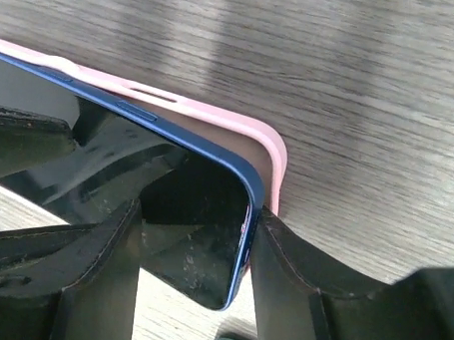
Question: Measured from the pink-cased phone seen at column 244, row 135, is the blue-edged smartphone seen at column 200, row 192 up or down in the camera frame?
A. up B. down
Answer: B.

Question: Which way — right or left — should the gripper move to line up with the pink-cased phone seen at column 244, row 135?
A. left B. right
Answer: B.

